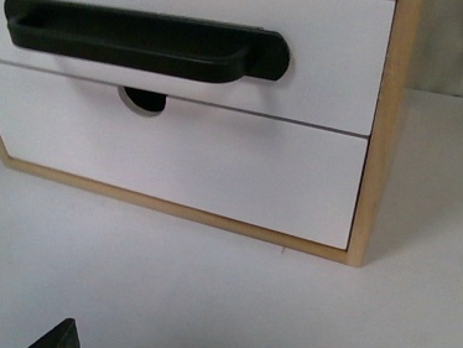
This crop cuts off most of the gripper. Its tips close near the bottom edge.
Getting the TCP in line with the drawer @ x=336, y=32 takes 4.6 cm right and 2.6 cm up.
